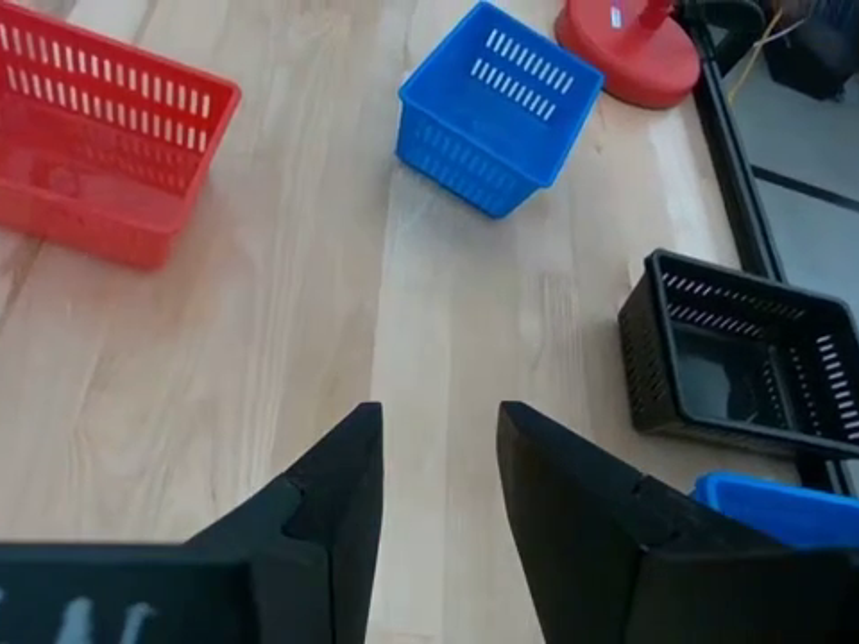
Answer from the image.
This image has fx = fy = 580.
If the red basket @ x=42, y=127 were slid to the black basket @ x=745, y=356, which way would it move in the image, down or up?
down
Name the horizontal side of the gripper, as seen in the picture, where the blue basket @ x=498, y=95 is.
right
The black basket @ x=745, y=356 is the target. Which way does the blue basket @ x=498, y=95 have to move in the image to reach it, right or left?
right
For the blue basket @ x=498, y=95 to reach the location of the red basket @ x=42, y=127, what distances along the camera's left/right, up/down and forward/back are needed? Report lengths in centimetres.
29.5 to the left; 7.4 down; 13.8 back
